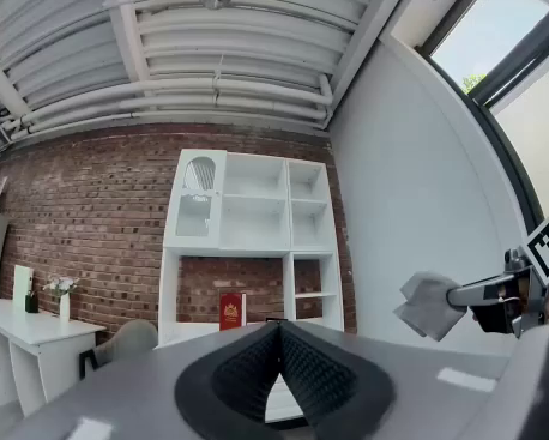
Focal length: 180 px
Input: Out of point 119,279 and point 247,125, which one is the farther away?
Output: point 247,125
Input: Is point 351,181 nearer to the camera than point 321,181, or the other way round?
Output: point 321,181
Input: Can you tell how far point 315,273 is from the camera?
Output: 131 centimeters
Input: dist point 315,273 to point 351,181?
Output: 87 centimeters
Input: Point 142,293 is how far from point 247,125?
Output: 175 centimeters
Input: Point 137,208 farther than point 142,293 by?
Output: 20 centimeters
